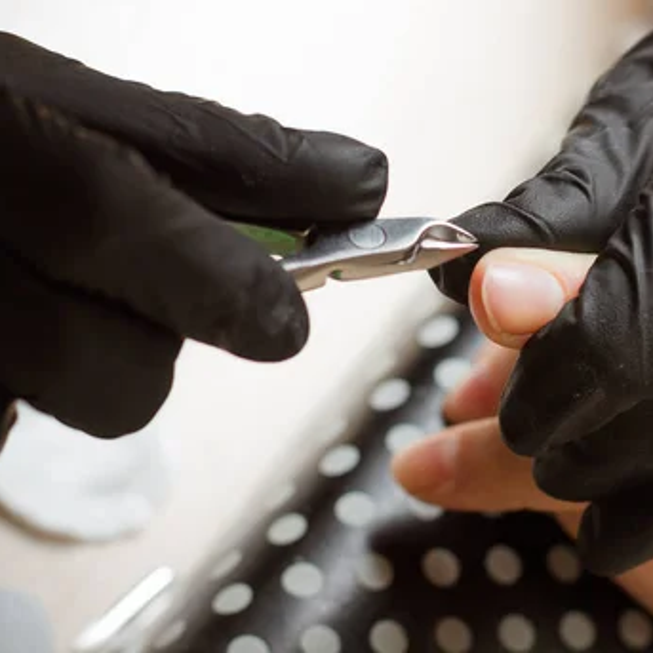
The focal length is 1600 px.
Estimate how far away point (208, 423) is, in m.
0.384
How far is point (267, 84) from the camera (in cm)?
39.4
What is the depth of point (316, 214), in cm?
27.8
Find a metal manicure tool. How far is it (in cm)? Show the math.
Pixel: (364, 248)
Edges: (238, 229), (476, 242)
Size in the image = sqrt((476 - 238)**2 + (242 - 229)**2) = 238 px
Actual size ~ 4.2 cm
Depth = focal length * actual size / size in the image = 1600 * 4.2 / 238 = 28.2 cm
